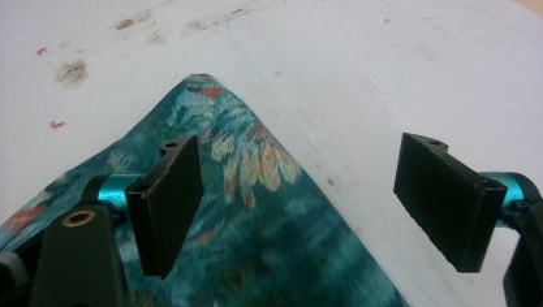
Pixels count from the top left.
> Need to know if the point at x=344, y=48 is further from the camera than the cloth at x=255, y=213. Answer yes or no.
Yes.
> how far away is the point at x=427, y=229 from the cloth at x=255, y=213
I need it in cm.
9.1 cm.
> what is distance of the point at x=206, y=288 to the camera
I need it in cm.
14.3 cm.
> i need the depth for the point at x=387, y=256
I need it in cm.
14.4 cm.
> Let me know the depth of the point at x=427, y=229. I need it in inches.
3.5 in.
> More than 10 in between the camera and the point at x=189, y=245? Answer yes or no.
No.
